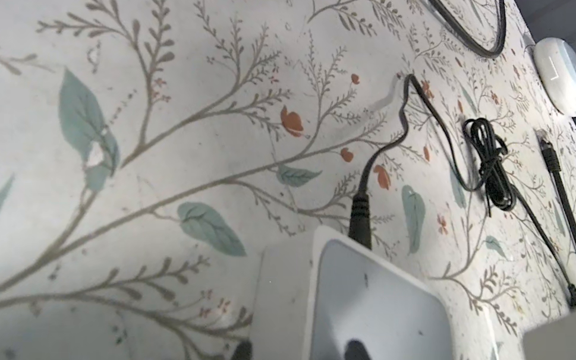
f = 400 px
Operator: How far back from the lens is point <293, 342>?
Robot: Roughly 9.5 cm.
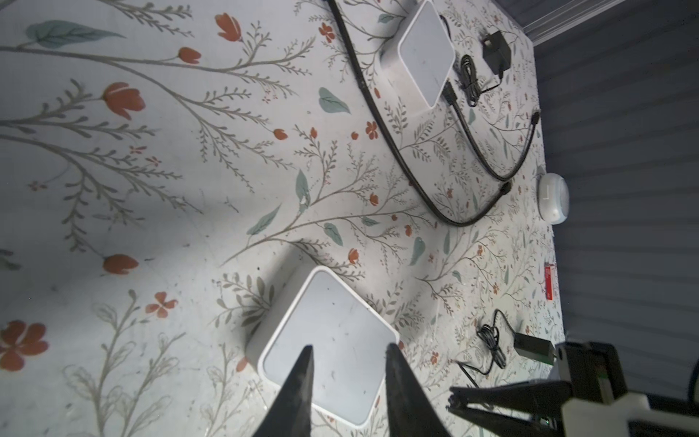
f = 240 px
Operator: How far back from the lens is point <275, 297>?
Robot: Roughly 16.3 cm.
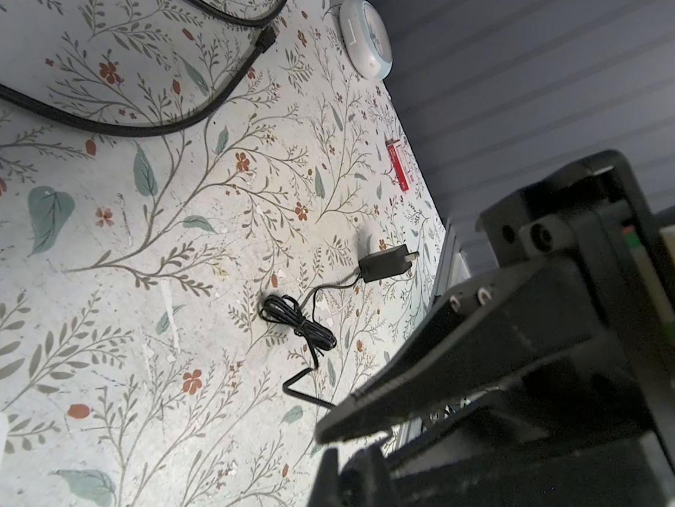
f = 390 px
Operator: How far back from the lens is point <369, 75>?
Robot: Roughly 56.5 cm.
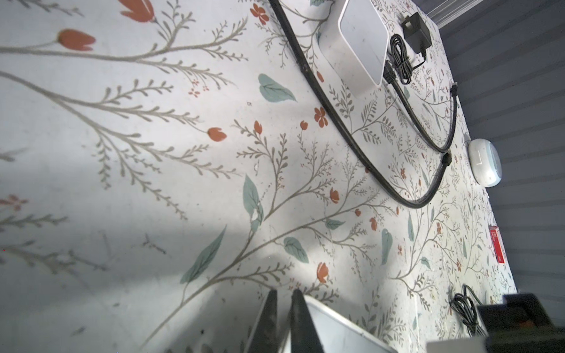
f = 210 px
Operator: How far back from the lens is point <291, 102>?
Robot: Roughly 15.7 cm.
